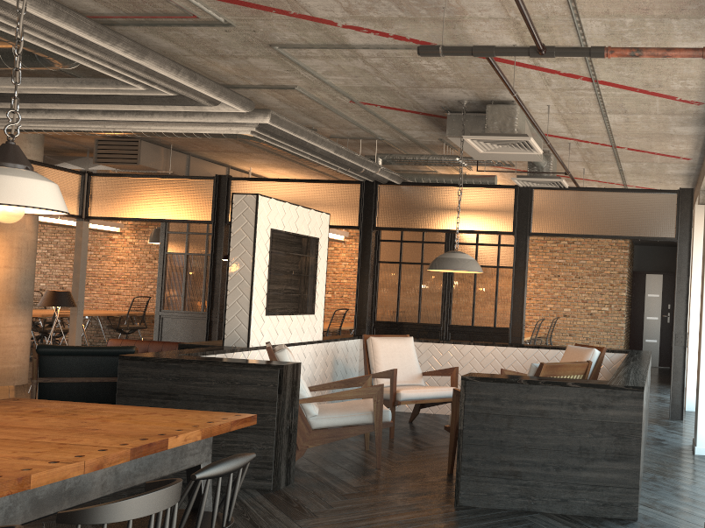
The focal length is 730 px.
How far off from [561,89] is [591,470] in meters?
3.20

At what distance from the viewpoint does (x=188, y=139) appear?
1000cm

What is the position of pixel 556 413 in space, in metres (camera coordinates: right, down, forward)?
(1.23, 0.94, 4.39)

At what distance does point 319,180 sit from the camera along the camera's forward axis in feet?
32.1

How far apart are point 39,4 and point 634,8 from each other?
3180mm

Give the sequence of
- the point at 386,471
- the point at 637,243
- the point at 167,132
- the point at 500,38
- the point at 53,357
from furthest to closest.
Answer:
the point at 637,243 > the point at 167,132 > the point at 53,357 > the point at 386,471 > the point at 500,38

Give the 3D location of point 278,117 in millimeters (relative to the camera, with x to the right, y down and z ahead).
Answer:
(-574, -1223, 6622)

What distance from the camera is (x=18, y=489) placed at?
2289 millimetres

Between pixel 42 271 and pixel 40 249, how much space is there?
18.5 inches

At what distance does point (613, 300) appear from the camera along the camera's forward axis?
41.7 feet

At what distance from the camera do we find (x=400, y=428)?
7358 mm

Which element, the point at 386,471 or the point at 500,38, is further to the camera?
the point at 386,471

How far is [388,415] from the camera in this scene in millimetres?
5717

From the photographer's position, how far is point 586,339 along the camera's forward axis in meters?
12.9

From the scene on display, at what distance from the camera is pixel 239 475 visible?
2.89 metres

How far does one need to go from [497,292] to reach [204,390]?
17.6 ft

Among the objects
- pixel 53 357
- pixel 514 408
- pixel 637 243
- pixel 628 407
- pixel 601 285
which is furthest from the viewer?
pixel 637 243

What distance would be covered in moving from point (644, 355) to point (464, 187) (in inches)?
130

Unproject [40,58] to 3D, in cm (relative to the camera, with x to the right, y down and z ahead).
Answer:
(-197, -137, 576)

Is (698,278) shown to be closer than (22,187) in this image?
No

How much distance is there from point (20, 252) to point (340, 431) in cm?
623

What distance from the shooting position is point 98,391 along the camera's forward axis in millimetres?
6958
